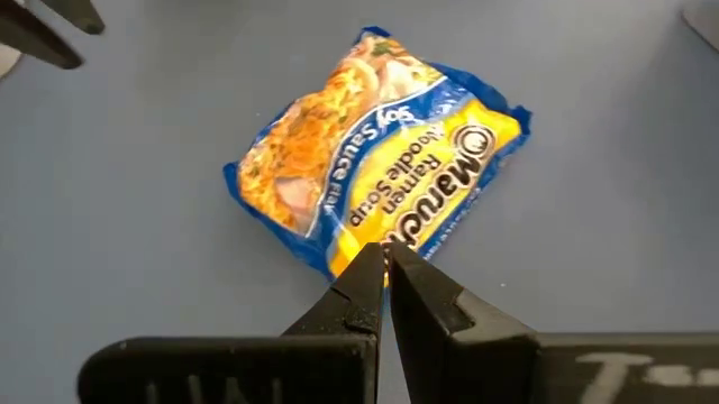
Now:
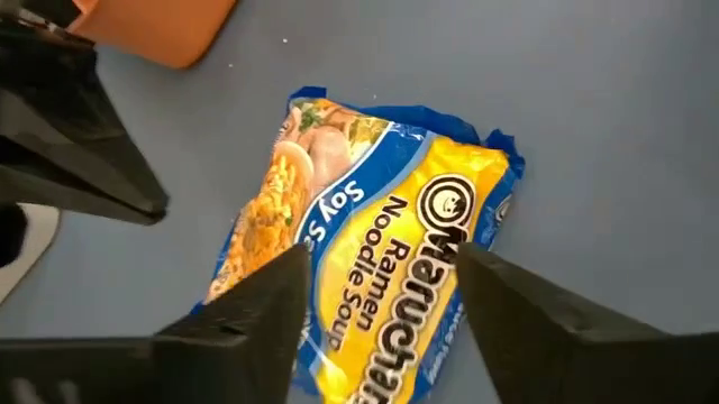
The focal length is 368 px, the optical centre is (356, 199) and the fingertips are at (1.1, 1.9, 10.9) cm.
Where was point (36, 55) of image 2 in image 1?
out of view
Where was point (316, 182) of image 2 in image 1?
[377, 96]
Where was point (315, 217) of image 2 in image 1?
[370, 121]
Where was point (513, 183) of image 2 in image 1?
[516, 147]
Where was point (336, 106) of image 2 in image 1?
[404, 48]
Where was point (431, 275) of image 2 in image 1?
[447, 188]
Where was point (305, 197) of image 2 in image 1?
[364, 105]
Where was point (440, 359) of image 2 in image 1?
[433, 250]
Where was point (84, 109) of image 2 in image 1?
out of view
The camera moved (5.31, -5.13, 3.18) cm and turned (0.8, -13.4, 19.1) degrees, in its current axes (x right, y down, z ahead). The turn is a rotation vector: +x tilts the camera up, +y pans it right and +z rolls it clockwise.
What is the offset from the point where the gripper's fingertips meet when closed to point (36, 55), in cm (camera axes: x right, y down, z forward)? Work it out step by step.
In image 1: out of view, so can't triangulate
Estimated depth ~ 13.1 cm
Right of the camera = (x - centre x) * depth / focal length = (36 - 356) * 13.1 / 368 = -11.4 cm
Down from the camera = (y - centre y) * depth / focal length = (55 - 199) * 13.1 / 368 = -5.1 cm
Offset = (right, down, depth) - fingertips = (-11.4, -5.1, 13.1) - (1.1, 1.9, 10.9) = (-12.5, -7.0, 2.2) cm
Between the fingers? no
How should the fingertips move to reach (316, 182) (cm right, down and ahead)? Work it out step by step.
In image 1: (377, 96)
Lens distortion: small
With the camera's turn undone = (377, 96) rotated by (-0.8, 13.4, -19.1) degrees = (428, 83)
Disparity in x = 428 - 316 = 112 px
Pixels from centre = 428 - 356 = 72 px
Depth = (focal length * move right - pixels from centre * move ahead) / disparity = (368 * 5.31 - 72 * 3.18) / 112 = (1954.08 - 228.96) / 112 = 1725.12 / 112 = 15.4 cm
Right of the camera = (x - centre x) * depth / focal length = (316 - 356) * 15.4 / 368 = -1.7 cm
Down from the camera = (y - centre y) * depth / focal length = (182 - 199) * 15.4 / 368 = -0.7 cm
Offset = (right, down, depth) - fingertips = (-1.7, -0.7, 15.4) - (1.1, 1.9, 10.9) = (-2.8, -2.6, 4.5) cm
Between the fingers? no
